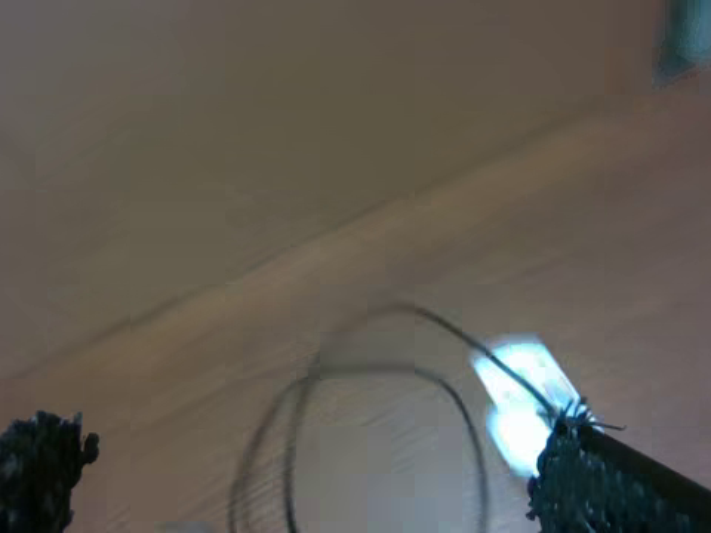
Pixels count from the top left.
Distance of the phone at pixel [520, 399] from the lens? Around 424 mm
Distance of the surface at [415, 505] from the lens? Around 424 mm
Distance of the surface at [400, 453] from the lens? Around 453 mm
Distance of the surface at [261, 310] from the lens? Around 602 mm
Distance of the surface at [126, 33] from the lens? Around 402 mm
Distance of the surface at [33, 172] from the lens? Around 468 mm
